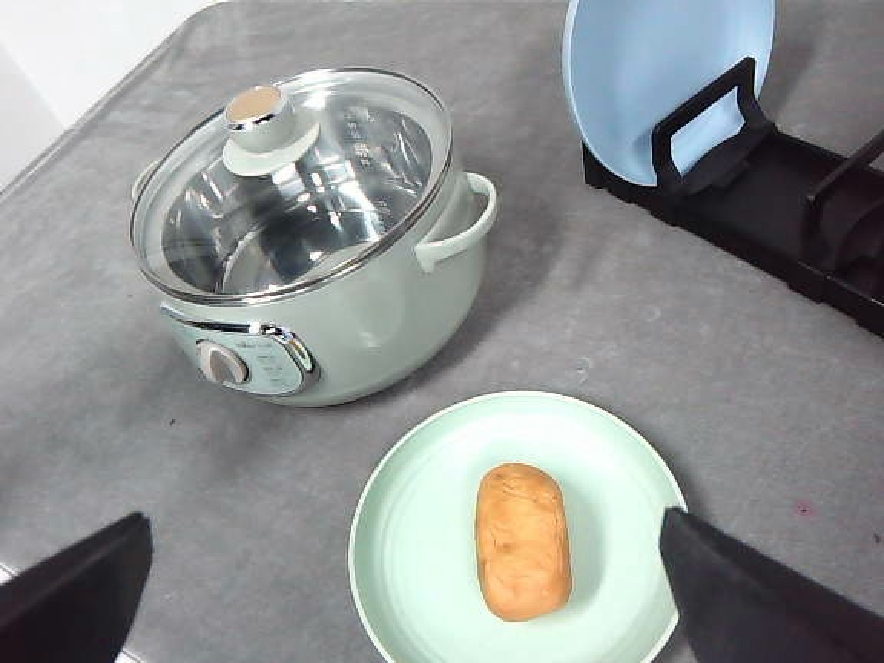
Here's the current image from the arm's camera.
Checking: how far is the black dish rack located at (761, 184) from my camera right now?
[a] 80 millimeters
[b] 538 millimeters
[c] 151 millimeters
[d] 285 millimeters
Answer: b
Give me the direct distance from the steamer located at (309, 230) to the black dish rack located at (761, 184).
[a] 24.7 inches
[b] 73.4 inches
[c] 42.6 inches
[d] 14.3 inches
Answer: d
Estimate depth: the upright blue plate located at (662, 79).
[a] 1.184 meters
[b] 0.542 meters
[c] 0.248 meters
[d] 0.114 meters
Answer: b
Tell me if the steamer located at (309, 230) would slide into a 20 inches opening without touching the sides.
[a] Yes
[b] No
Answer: a
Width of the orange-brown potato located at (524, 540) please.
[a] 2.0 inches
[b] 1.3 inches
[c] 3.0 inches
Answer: a
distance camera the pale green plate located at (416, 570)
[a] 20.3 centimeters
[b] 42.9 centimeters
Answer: b
